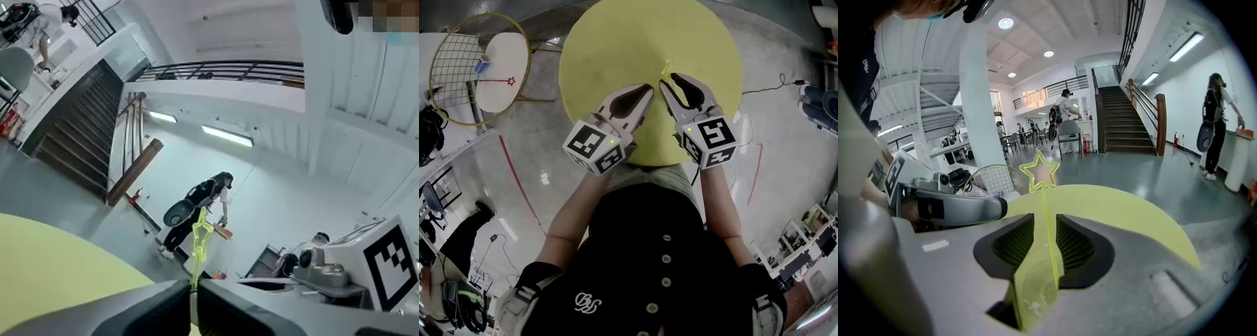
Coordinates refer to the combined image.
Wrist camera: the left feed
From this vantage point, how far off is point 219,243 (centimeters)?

235.0 centimeters

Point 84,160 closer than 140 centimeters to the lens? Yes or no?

no

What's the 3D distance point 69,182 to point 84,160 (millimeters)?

531 millimeters

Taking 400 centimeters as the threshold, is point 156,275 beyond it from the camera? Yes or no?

no

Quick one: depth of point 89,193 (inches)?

84.7 inches

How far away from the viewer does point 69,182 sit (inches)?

74.1 inches

